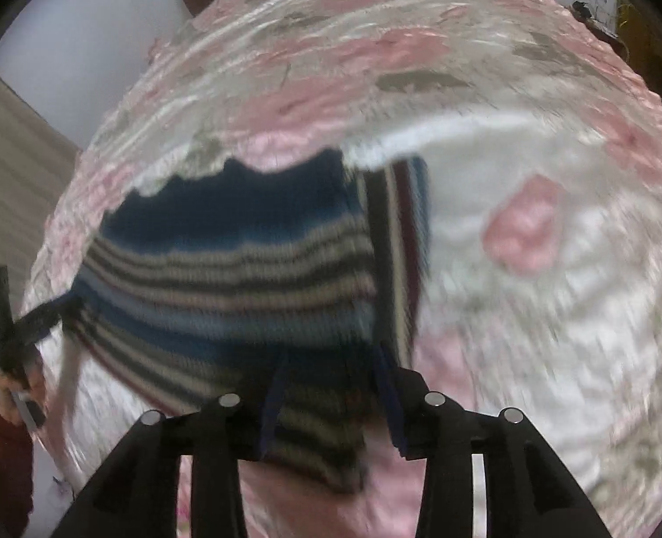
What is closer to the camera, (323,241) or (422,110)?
(323,241)

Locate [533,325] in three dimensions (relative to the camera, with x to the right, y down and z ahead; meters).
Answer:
(0.131, 0.035, 0.137)

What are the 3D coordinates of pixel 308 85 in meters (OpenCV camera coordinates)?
(-0.032, -0.272, 0.336)

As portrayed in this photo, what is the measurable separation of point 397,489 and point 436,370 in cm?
8.3

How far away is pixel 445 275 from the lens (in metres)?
0.176

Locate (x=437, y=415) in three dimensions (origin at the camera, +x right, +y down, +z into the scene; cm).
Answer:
(3.2, 4.3, 6.7)

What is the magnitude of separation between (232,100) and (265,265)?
35.9 cm

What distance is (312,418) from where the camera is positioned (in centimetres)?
15.9

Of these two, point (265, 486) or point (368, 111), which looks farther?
point (368, 111)

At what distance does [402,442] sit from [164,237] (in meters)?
0.342

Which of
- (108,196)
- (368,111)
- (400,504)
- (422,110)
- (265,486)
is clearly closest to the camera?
(400,504)

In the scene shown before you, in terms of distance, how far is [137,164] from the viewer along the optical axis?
418mm

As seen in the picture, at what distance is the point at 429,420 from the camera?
6.8 centimetres

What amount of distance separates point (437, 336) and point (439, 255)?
58 millimetres

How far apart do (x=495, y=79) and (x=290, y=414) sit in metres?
0.405

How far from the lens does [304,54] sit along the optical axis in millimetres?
387

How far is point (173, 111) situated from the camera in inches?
18.15

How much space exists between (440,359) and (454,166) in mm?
157

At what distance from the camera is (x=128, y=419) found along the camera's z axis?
22.3 cm

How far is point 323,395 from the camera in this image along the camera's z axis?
16.4cm

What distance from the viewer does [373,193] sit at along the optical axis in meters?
0.200

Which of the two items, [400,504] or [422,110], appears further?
[422,110]

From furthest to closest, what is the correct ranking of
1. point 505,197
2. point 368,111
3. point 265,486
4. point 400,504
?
point 368,111
point 505,197
point 265,486
point 400,504
